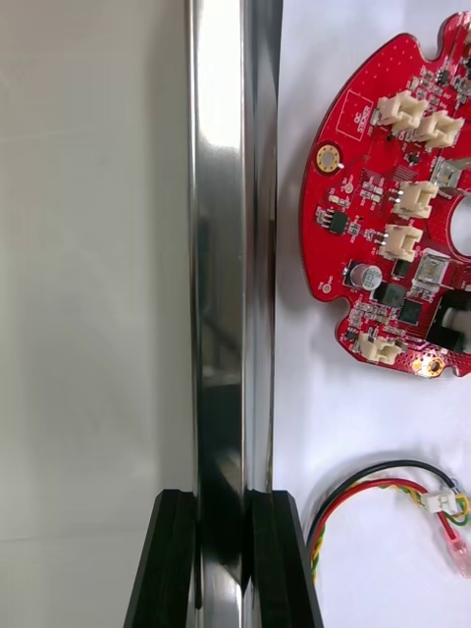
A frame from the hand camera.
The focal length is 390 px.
[request] At what distance from the camera does the point at (357, 572) appear?
[reply] around 149 millimeters
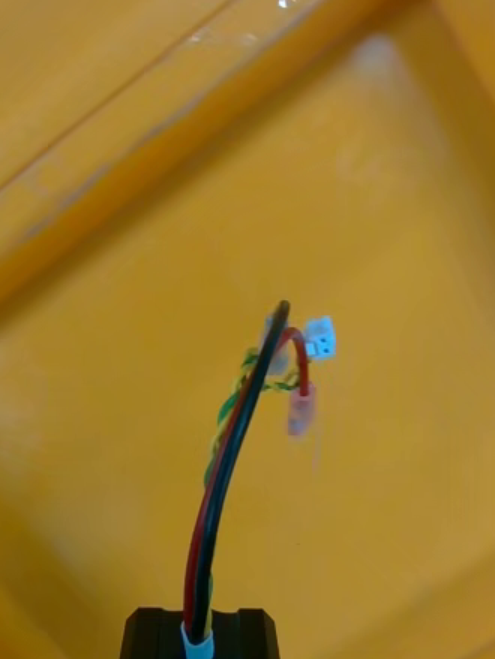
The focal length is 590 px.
[request] At what distance from the camera does the yellow bin at (81, 353) appear?
[reply] around 250 millimeters
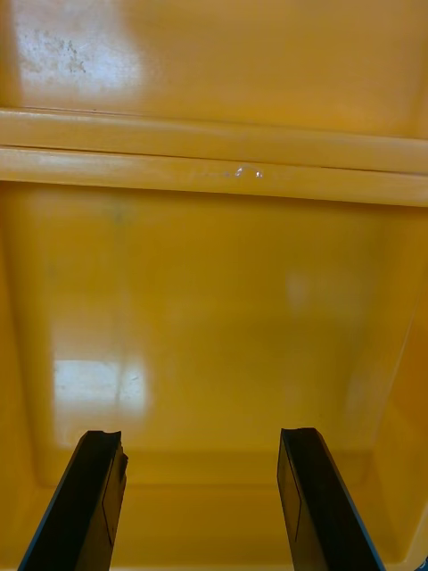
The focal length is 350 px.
[request] At what distance from the camera does the yellow bin at (215, 303) appear?
[reply] around 256 millimeters
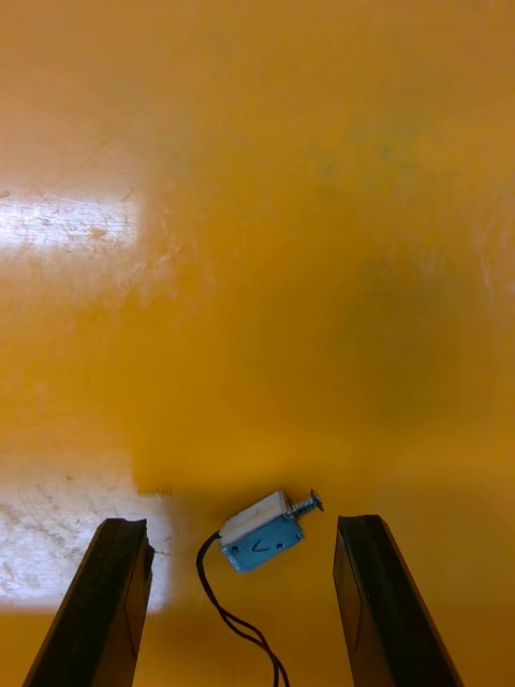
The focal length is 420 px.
[request] At what distance from the camera does the point at (497, 615) appear?
[reply] around 129 millimeters
